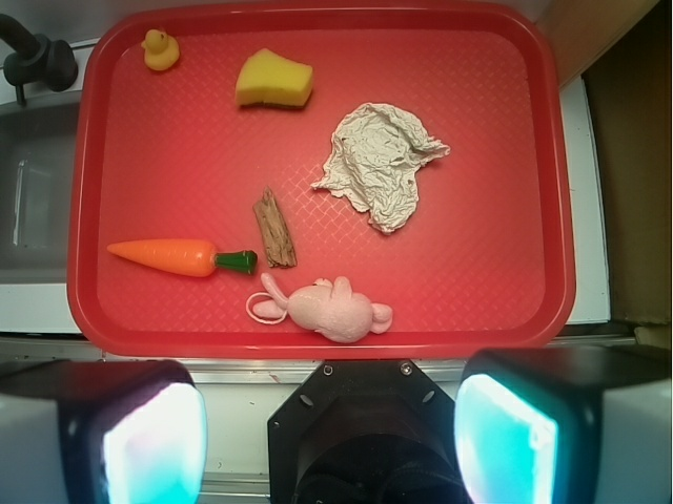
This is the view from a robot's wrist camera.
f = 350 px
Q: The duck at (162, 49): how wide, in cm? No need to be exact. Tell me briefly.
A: The duck at (162, 49) measures 3 cm across.
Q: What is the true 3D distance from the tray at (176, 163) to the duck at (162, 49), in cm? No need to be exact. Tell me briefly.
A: Measured point to point, the tray at (176, 163) and the duck at (162, 49) are 11 cm apart.
